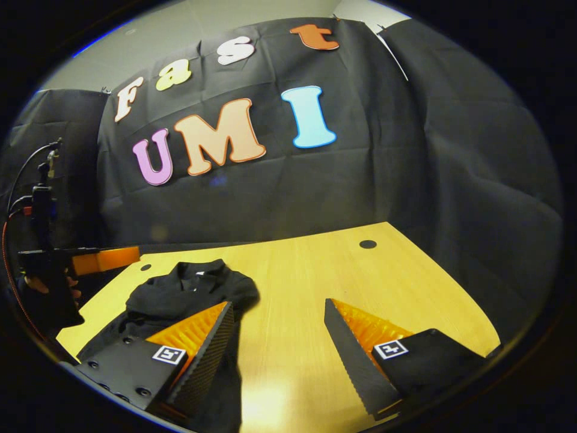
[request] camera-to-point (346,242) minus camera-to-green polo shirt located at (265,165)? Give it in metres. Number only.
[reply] Not in frame
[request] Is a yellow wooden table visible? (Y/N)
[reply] Y
